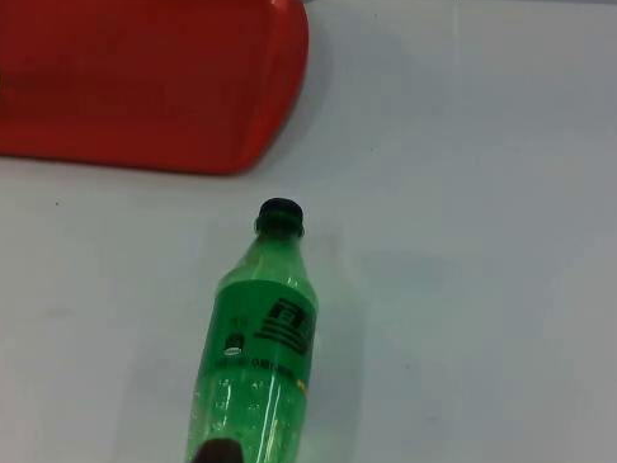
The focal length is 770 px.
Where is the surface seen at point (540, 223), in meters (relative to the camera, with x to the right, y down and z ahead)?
(0.159, -0.005, 0.544)

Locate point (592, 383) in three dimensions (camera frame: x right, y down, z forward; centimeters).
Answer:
(16.4, 8.9, 45.4)

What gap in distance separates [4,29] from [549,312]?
52.1 cm

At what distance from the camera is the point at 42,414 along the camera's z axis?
43.2 centimetres

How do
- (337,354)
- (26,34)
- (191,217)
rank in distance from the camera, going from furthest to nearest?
(26,34) > (191,217) > (337,354)

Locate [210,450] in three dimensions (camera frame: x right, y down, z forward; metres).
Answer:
(-0.014, 0.031, 0.107)

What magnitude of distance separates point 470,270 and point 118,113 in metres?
0.301

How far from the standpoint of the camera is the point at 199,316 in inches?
19.01

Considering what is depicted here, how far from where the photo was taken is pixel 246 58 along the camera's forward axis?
0.669 m

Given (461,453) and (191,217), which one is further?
(191,217)

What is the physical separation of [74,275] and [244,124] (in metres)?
0.185

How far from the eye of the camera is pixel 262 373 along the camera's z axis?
0.386m

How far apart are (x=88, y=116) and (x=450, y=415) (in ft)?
1.200

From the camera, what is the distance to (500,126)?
0.618 meters

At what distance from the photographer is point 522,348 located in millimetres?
471

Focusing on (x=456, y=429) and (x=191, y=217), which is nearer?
(x=456, y=429)

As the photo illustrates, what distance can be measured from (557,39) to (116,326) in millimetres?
463

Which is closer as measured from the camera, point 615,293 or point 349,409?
point 349,409

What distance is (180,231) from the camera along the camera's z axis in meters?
0.533

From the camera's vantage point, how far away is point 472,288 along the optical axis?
0.503 meters

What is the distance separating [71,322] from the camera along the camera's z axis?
0.477 m

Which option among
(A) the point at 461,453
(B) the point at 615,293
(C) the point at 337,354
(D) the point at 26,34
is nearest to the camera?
(A) the point at 461,453

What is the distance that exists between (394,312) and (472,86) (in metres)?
0.249
